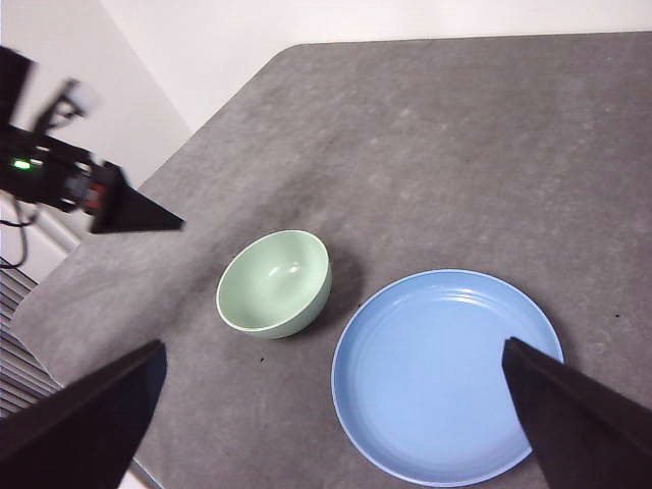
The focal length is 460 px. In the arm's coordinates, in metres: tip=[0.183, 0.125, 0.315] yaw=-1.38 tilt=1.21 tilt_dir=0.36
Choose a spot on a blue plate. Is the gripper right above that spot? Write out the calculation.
Blue plate: pixel (448, 372)
Going straight down, the gripper lands: below the picture
Offset right in the picture ~ -0.006 m
Offset up in the picture ~ 0.151 m
Picture right, in the arm's axes = (cos(yaw), sin(yaw)) = (cos(-1.38), sin(-1.38)) = (0.190, -0.982)
Picture up, in the arm's axes = (-sin(yaw), cos(yaw)) = (0.982, 0.190)
Move = offset right * picture right + offset up * picture up = -0.006 * (0.190, -0.982) + 0.151 * (0.982, 0.190) = (0.147, 0.035) m
Target = tip + move = (0.183, 0.125) + (0.147, 0.035) = (0.330, 0.160) m
Distance to move = sqrt(0.147**2 + 0.035**2) = 0.151 m
Lined up (within 0.02 m)? 0.151 >= 0.02, so no
